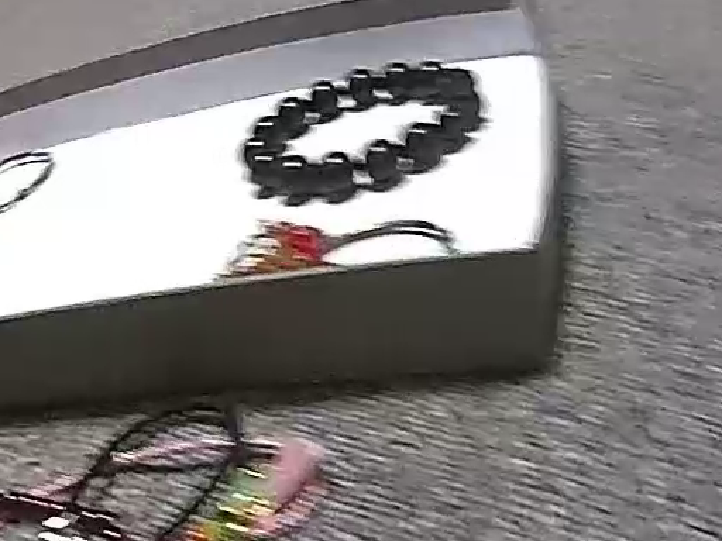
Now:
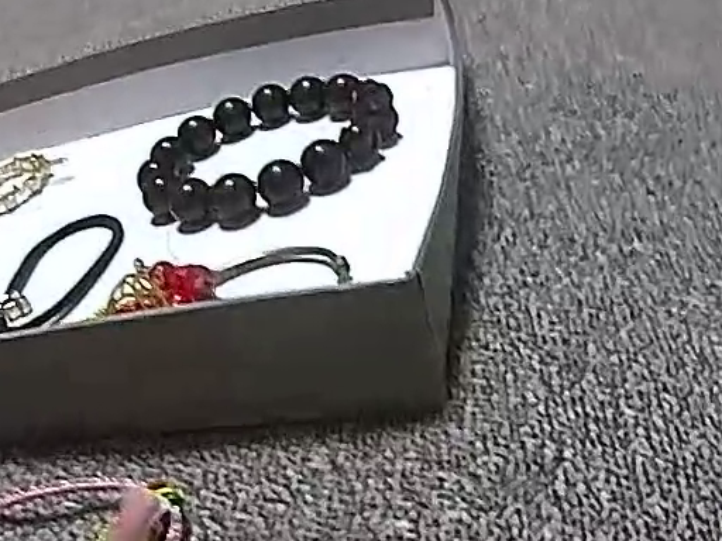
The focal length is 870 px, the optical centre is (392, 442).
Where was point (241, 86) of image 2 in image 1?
[332, 70]
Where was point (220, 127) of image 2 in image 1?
[314, 108]
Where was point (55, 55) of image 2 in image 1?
[130, 36]
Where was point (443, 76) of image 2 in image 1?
[527, 65]
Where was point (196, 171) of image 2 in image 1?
[294, 148]
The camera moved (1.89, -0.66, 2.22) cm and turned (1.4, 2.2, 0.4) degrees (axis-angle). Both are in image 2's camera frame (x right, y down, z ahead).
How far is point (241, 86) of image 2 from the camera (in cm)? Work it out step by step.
In image 1: (332, 70)
Lens distortion: too large to triangulate
Depth by eye ≈ 32.3 cm
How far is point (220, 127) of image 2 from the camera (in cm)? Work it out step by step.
In image 1: (314, 108)
Lens distortion: too large to triangulate
Depth by eye ≈ 29.9 cm
